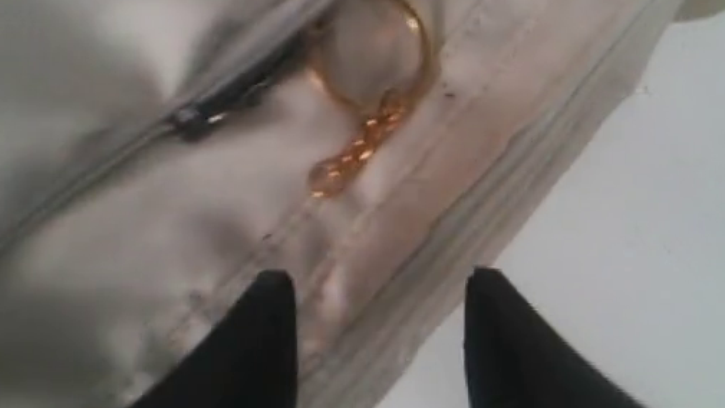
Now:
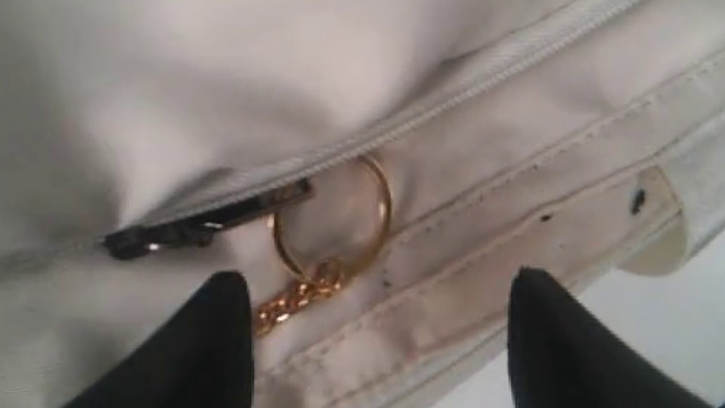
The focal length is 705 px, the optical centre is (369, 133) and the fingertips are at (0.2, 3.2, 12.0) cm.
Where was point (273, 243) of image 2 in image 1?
[324, 89]
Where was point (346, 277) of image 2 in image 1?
[409, 102]
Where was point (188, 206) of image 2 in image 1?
[224, 71]
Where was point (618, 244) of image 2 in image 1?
out of view
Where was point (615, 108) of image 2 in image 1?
out of view
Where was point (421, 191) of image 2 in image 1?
[447, 1]
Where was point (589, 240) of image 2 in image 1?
out of view
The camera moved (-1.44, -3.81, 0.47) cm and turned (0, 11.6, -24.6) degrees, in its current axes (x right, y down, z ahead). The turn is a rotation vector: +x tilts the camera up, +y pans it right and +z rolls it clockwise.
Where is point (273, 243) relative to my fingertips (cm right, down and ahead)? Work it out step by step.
In image 1: (324, 89)
Lens distortion: small
With the camera's turn undone = (324, 89) rotated by (0, -11.6, 24.6) degrees = (205, 42)
Disparity in y = 42 − 243 = -201 px
Pixels from centre = 42 − 133 = -91 px
Depth = (focal length × move down − pixels from centre × move ahead) / disparity = (705 × (-3.81) − (-91) × 0.47) / (-201) = (-2686.05 − (-42.77)) / (-201) = -2643.28 / (-201) = 13.2 cm
Right of the camera = (x − centre x) × depth / focal length = (273 − 369) × 13.2 / 705 = -1.8 cm
Down from the camera = (y − centre y) × depth / focal length = (243 − 133) × 13.2 / 705 = 2.1 cm
Offset = (right, down, depth) − fingertips = (-1.8, 2.1, 13.2) − (0.2, 3.2, 12.0) = (-2.0, -1.1, 1.2) cm
Between the fingers? no
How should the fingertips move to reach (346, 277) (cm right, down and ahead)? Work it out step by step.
In image 1: (409, 102)
Lens distortion: small
With the camera's turn undone = (409, 102) rotated by (0, -11.6, 24.6) degrees = (279, 91)
Disparity in y = 91 − 277 = -186 px
Pixels from centre = 91 − 133 = -42 px
Depth = (focal length × move down − pixels from centre × move ahead) / disparity = (705 × (-3.81) − (-42) × 0.47) / (-186) = (-2686.05 − (-19.74)) / (-186) = -2666.31 / (-186) = 14.3 cm
Right of the camera = (x − centre x) × depth / focal length = (346 − 369) × 14.3 / 705 = -0.5 cm
Down from the camera = (y − centre y) × depth / focal length = (277 − 133) × 14.3 / 705 = 2.9 cm
Offset = (right, down, depth) − fingertips = (-0.5, 2.9, 14.3) − (0.2, 3.2, 12.0) = (-0.7, -0.3, 2.3) cm
Between the fingers? no
